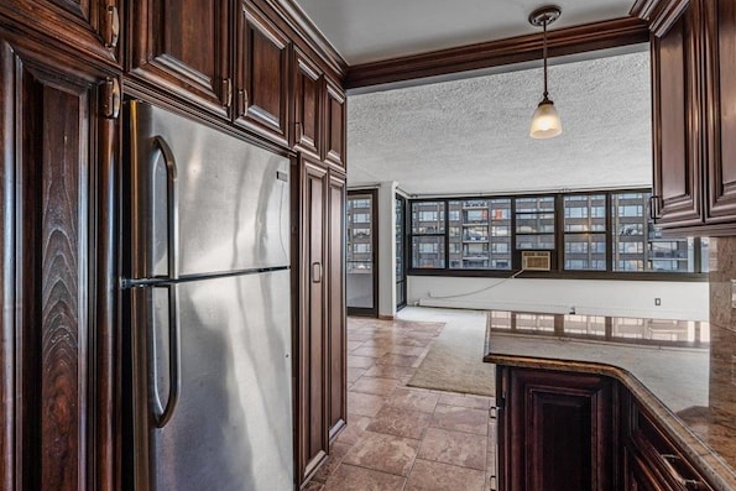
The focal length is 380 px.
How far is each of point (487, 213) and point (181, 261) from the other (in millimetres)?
6869

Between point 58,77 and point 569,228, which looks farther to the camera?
point 569,228

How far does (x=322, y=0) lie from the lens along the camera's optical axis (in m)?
1.67

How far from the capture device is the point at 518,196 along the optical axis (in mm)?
7118

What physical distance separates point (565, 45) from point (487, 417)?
247cm

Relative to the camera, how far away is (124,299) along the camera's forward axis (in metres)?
1.02

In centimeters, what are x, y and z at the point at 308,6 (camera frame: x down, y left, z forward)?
(-108, 27, 172)

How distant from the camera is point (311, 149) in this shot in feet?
6.60

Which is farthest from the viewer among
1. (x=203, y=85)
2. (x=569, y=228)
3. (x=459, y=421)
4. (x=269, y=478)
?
(x=569, y=228)

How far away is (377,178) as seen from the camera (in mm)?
6044

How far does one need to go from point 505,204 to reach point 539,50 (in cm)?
560

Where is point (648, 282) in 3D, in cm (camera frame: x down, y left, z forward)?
(62, -473, 629)

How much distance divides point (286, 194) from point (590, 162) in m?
4.42

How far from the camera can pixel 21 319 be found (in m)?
0.81

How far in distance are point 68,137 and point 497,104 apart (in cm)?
265

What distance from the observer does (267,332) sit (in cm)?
159

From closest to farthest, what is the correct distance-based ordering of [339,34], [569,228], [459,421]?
[339,34] < [459,421] < [569,228]

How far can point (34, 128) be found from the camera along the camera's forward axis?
2.74 feet

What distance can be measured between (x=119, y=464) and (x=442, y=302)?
6.79m

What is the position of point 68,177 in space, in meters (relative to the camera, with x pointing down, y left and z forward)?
(-0.16, 0.69, 0.89)

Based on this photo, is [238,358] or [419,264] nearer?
[238,358]

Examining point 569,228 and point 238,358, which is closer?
point 238,358

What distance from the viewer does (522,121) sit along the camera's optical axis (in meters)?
3.16
